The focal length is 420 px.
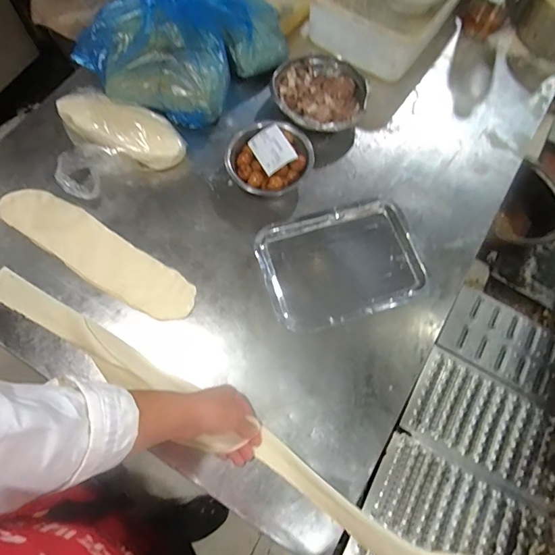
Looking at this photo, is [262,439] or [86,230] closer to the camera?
[262,439]

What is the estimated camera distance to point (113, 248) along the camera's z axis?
65.0 centimetres

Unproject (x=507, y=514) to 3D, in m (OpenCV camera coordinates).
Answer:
(0.705, 0.728, 1.276)

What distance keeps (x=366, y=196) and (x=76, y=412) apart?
0.552 metres

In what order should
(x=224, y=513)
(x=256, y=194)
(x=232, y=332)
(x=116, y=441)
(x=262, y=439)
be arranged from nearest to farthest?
(x=116, y=441) < (x=262, y=439) < (x=232, y=332) < (x=256, y=194) < (x=224, y=513)

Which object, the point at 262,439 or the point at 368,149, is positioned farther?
the point at 368,149

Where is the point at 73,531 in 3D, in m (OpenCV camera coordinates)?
(-0.180, 0.224, 0.367)

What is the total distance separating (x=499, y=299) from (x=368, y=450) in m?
1.210

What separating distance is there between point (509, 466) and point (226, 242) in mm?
1243

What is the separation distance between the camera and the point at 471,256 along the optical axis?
2.234ft

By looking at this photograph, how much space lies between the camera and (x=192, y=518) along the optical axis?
1195 millimetres

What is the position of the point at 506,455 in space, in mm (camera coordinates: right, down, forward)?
(738, 573, 1340)

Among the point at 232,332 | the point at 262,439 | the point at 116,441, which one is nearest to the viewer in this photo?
the point at 116,441

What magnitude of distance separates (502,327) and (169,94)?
4.345ft

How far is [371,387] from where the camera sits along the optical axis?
1.965ft

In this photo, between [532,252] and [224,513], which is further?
[532,252]

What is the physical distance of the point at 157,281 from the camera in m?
0.640

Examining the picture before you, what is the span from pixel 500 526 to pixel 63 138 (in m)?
1.548

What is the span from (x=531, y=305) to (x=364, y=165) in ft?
3.785

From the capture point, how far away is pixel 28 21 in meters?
1.558

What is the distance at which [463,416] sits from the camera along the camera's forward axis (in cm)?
135.4

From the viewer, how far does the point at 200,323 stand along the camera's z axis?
63.1cm

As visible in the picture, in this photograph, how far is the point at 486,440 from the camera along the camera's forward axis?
1.346 m
